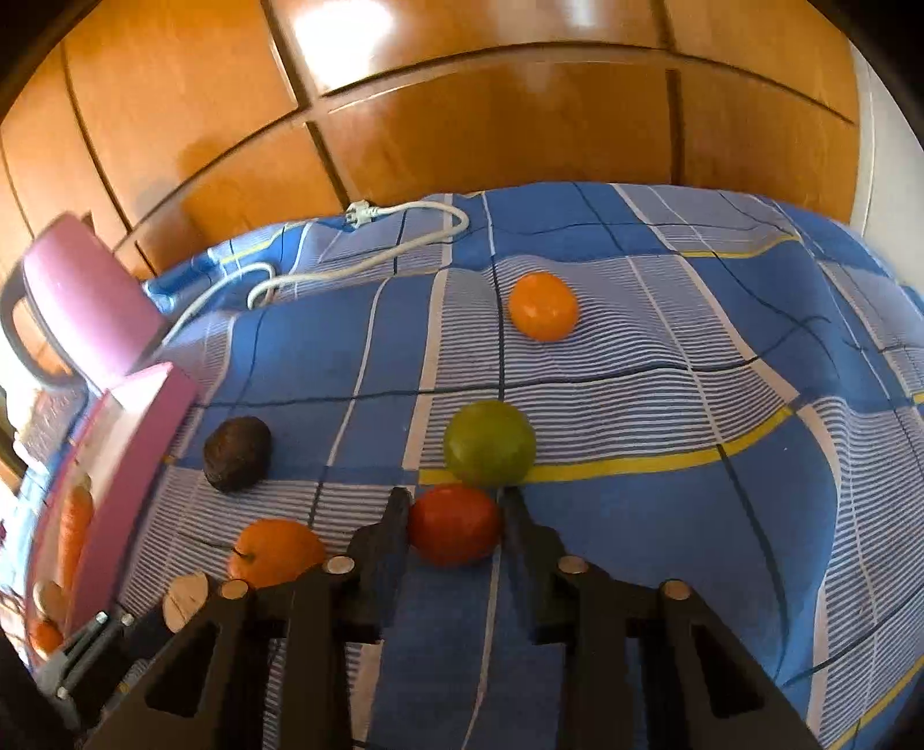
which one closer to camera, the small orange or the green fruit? The green fruit.
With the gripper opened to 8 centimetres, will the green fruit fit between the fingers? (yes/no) Yes.
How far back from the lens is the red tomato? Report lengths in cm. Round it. 10 centimetres.
